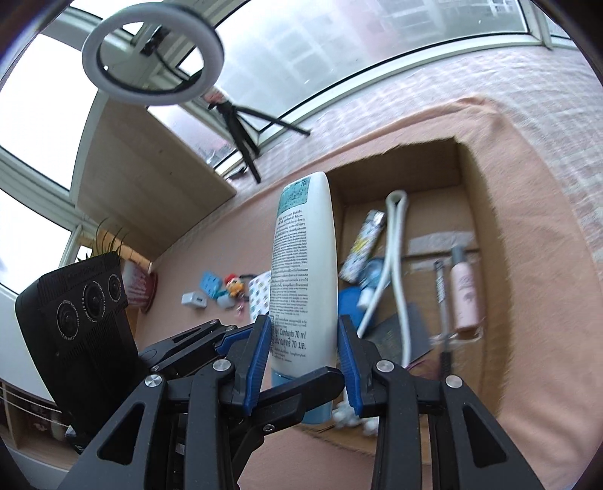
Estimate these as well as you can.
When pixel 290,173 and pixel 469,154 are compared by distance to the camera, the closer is pixel 469,154.
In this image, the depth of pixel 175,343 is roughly 4.8 inches.
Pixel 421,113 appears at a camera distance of 9.8 inches.
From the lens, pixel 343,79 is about 14.9 inches away.
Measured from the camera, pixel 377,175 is 8.6 inches away.
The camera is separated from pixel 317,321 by 3.9 inches.
